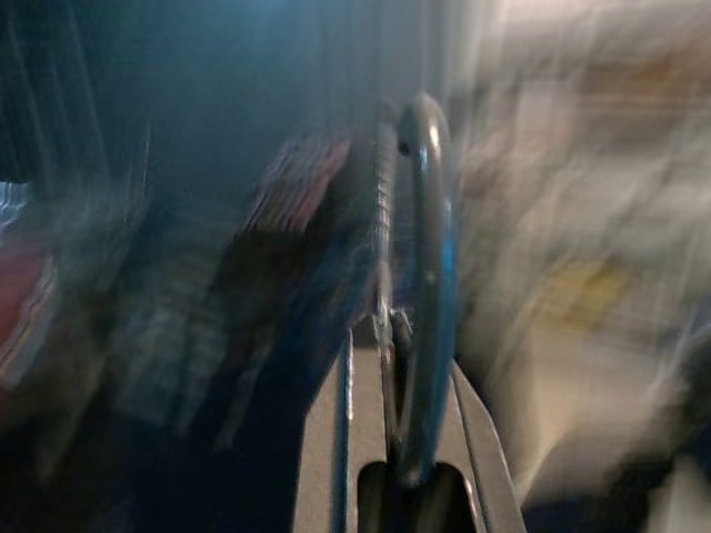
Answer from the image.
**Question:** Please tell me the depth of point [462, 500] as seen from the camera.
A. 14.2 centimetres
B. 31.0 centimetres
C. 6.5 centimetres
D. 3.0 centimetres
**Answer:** C.

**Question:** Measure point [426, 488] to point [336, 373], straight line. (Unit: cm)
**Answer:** 2.4 centimetres

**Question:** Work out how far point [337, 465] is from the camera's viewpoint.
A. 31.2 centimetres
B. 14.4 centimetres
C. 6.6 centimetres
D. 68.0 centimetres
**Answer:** C.

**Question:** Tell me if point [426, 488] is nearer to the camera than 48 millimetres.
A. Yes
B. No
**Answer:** B.

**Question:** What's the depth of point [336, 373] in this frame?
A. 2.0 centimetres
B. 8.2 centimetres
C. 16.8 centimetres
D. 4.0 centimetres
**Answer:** B.

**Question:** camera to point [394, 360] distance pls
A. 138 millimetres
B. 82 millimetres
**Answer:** B.

